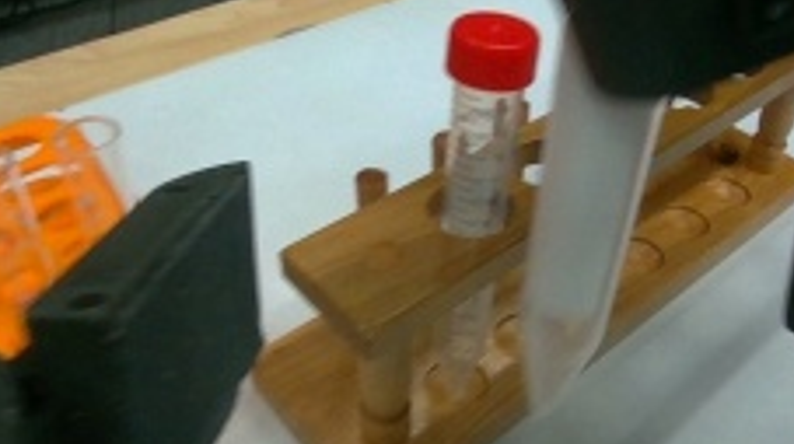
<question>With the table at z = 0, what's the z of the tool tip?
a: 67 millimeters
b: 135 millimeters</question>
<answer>b</answer>
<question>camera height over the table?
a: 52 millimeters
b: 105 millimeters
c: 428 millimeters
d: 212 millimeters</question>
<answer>d</answer>
